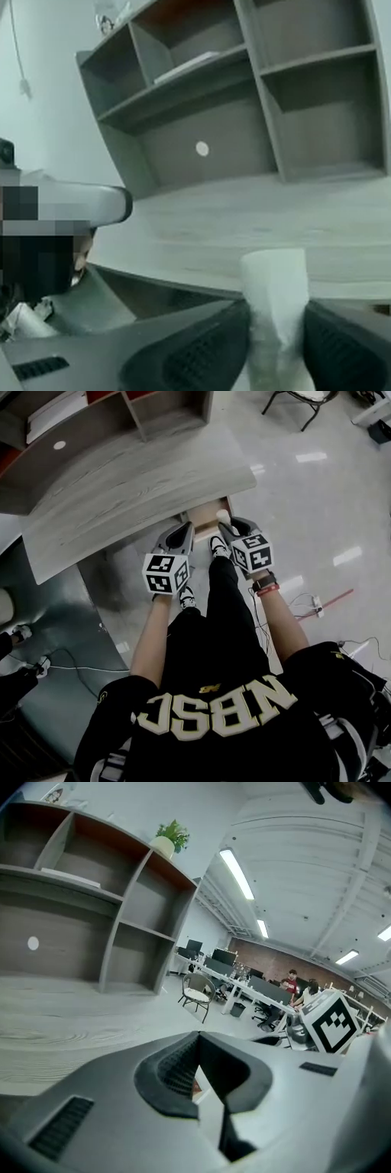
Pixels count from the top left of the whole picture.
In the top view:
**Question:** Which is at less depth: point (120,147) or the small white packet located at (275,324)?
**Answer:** The small white packet located at (275,324)

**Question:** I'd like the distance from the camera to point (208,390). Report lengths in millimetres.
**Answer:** 76 millimetres

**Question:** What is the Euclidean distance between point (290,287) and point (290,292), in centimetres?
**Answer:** 0.3 centimetres

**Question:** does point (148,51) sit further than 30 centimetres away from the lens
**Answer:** Yes

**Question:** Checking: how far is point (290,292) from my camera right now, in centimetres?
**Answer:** 9.3 centimetres

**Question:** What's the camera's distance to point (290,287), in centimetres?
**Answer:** 9.3 centimetres

